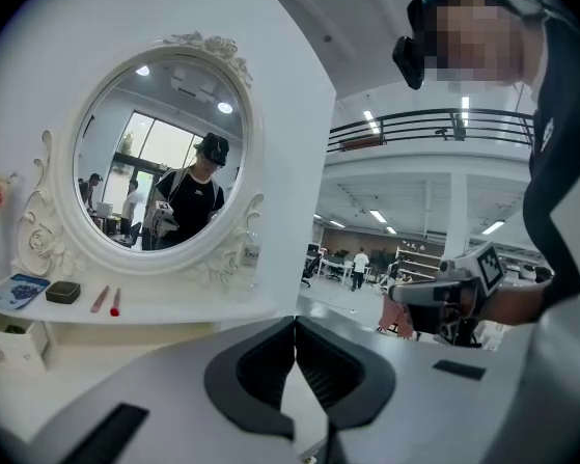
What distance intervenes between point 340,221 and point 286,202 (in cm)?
411.3

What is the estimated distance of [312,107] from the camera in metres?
0.67

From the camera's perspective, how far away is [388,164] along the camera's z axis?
2130 millimetres

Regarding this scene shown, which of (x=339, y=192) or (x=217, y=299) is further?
(x=339, y=192)

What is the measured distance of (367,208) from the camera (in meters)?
3.90

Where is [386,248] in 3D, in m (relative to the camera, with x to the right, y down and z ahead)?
(3.043, 0.500, 4.432)

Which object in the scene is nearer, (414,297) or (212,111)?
(414,297)

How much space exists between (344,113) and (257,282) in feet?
17.08

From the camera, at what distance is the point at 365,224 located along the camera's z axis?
4.37 m

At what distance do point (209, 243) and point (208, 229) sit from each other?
36 mm

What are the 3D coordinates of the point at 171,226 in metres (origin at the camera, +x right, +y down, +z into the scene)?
(-0.309, -0.017, 0.356)

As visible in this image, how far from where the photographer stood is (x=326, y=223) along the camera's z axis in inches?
177.41

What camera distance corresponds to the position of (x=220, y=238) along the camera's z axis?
0.41 m

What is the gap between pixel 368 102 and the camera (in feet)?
10.59

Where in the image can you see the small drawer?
[7, 343]

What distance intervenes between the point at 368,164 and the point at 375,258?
3335mm

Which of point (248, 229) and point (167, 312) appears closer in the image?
point (167, 312)

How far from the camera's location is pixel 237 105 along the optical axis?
16.39 inches
